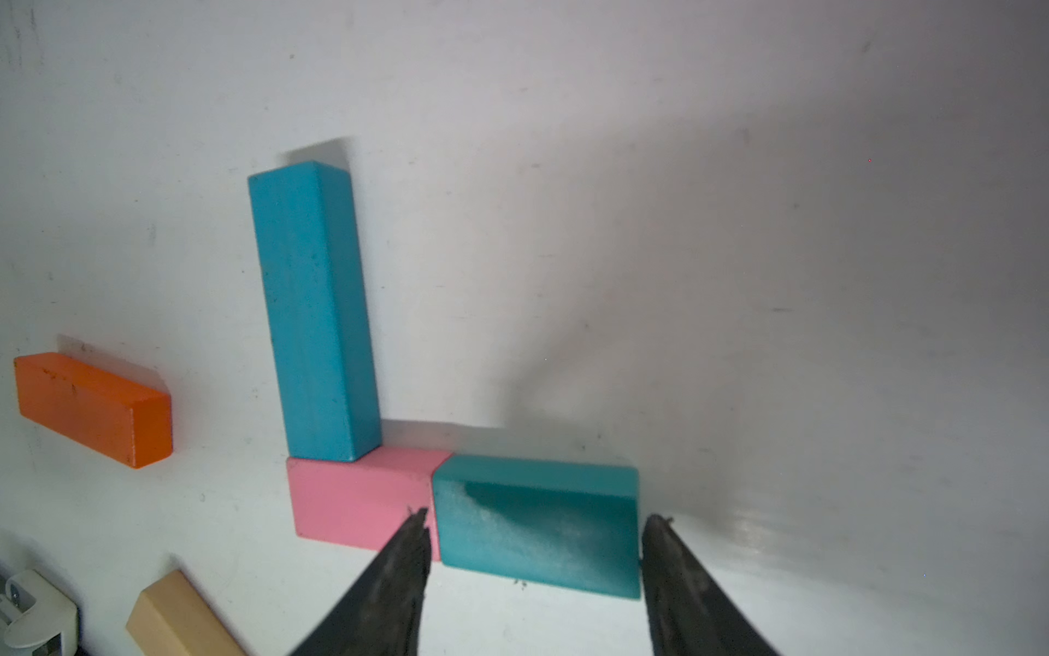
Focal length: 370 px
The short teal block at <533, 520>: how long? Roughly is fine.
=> 0.06 m
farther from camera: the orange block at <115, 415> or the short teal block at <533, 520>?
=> the orange block
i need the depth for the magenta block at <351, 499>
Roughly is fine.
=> 0.12 m
